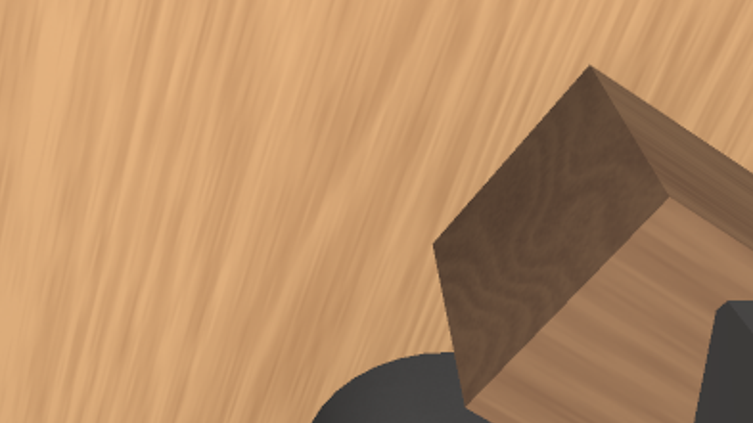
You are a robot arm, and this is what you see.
How far to go forward till I'm level with the block at <608, 288>? Roughly is fine. Answer in a sentence.

The approach-axis offset between the TCP and the block at <608, 288> is 5 cm.

For the next grasp on the block at <608, 288>, shift left or shift right? Answer in a sentence.

With the gripper as reference, the block at <608, 288> sits to the right.

Along the approach vector, what's the offset from the TCP to the surface at <284, 31>? Roughly is fine. Answer in a sentence.

The gripper's remaining advance to be level with the surface at <284, 31> is 9 cm.

